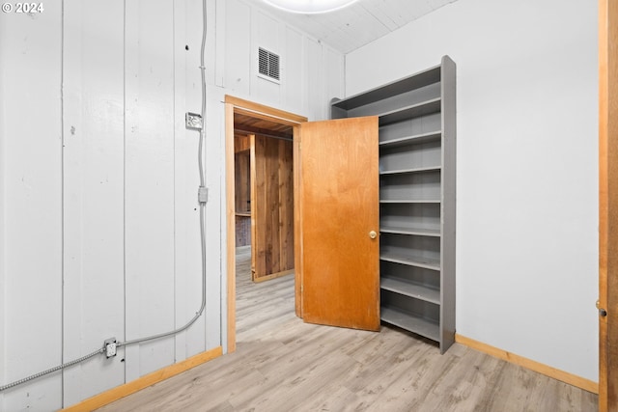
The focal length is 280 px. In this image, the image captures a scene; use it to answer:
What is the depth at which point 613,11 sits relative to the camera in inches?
31.4

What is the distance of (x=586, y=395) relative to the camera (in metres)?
1.71

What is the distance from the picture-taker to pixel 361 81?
3018mm

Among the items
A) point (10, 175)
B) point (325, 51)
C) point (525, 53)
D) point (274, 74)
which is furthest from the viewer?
point (325, 51)

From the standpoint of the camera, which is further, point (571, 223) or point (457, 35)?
point (457, 35)

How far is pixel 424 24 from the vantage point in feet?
8.20

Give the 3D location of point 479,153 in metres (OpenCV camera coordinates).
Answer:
(1.36, -0.42, 2.20)

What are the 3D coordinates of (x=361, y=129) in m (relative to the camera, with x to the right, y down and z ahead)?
(0.48, -0.70, 2.53)

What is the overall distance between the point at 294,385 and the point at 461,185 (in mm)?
1986

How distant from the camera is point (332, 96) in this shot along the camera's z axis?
10.0ft

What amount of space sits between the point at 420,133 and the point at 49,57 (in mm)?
2663

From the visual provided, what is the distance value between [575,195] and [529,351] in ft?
3.75

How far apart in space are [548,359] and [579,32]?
2.18 meters

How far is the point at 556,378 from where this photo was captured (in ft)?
6.10

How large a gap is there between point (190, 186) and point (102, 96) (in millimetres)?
727

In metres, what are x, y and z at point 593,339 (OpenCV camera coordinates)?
(1.80, 0.84, 1.74)

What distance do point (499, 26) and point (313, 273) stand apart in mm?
2560

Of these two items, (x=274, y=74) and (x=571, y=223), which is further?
(x=274, y=74)

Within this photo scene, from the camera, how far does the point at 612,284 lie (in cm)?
82

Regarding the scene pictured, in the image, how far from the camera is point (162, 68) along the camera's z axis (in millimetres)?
1857

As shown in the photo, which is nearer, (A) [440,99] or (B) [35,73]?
(B) [35,73]

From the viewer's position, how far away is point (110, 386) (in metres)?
1.68

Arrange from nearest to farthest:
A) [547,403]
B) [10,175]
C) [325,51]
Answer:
[10,175]
[547,403]
[325,51]
